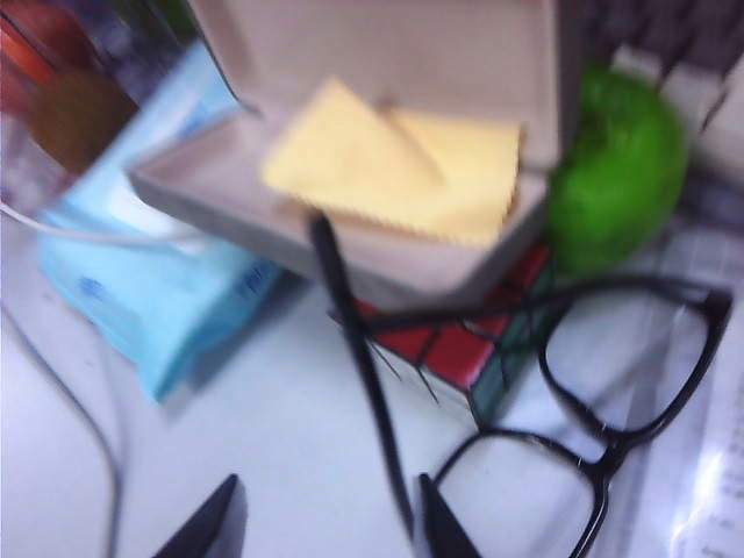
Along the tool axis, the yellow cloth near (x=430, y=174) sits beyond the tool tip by 0.104 m.
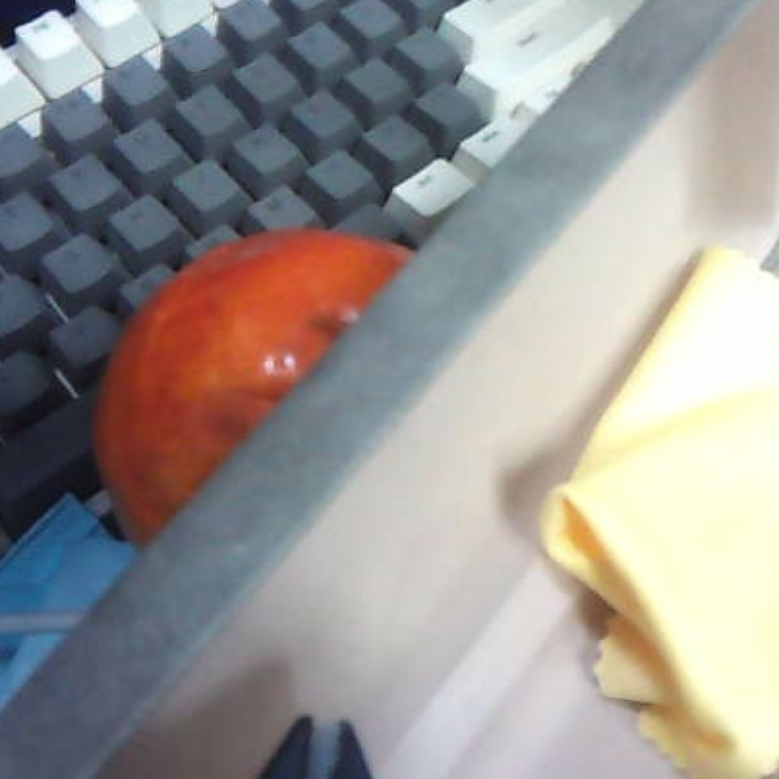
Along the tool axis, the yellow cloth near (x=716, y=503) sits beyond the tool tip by 0.046 m.
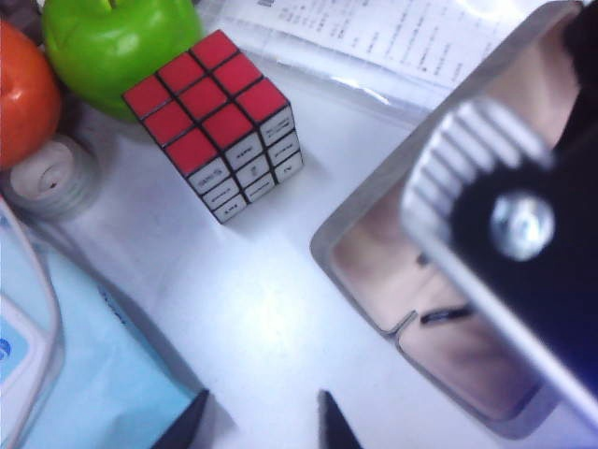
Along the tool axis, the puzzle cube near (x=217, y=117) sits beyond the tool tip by 0.122 m.
